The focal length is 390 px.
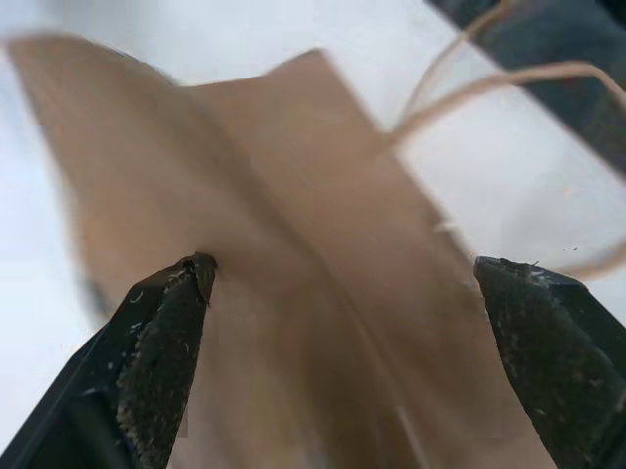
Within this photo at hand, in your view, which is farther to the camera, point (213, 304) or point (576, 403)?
point (213, 304)

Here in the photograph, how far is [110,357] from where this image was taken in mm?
61

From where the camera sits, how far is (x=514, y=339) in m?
0.084

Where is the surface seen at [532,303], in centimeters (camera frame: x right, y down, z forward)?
(4.4, 1.3, 7.7)

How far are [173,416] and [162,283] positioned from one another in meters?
0.026

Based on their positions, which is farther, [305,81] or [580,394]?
[305,81]

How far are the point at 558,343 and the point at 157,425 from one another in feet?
0.240

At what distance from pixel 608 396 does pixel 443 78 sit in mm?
145

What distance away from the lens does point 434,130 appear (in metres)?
0.164

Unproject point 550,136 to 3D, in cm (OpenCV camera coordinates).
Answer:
(9.7, -4.1, 15.6)

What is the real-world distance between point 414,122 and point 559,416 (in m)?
0.128

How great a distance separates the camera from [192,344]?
86 mm

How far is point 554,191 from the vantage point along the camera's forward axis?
0.501 feet

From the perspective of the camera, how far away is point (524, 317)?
8.0cm

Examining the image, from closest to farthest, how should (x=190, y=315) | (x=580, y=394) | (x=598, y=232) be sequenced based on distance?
(x=580, y=394), (x=190, y=315), (x=598, y=232)

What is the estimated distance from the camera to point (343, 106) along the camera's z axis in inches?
6.05

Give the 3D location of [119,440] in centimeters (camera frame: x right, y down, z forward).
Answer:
(-2.9, 3.1, 5.8)

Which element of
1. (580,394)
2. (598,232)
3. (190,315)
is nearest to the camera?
(580,394)

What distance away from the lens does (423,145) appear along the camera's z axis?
0.163 meters

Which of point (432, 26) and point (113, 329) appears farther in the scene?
point (432, 26)

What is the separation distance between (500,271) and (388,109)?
102 millimetres

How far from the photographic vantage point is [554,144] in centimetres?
15.5
